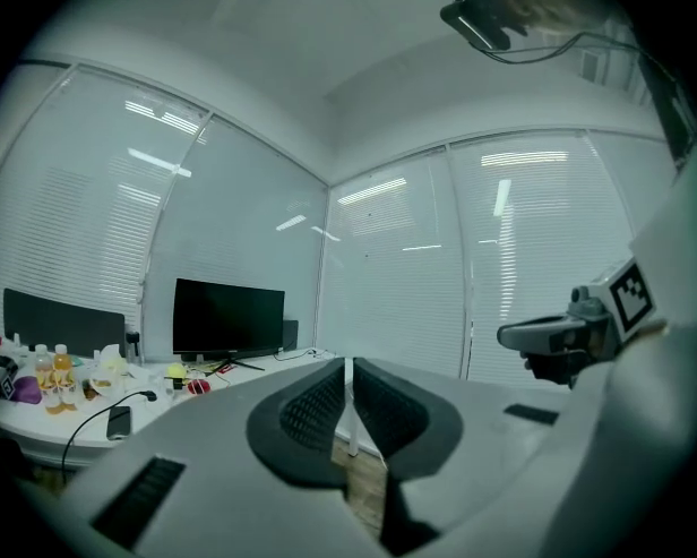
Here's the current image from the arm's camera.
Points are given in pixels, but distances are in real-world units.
Q: how far apart the spot at column 452, row 149 and the spot at column 222, row 312
A: I'd say 1895 millimetres.
Q: how far apart the monitor located at column 226, row 318 and the spot at column 461, row 290
A: I'd say 1330 millimetres.
Q: how far apart the spot at column 350, row 329 and the spot at column 420, row 232
A: I'd say 890 millimetres.
Q: how far apart the spot at column 361, row 186 and the spot at column 295, row 176
A: I'd say 614 millimetres.
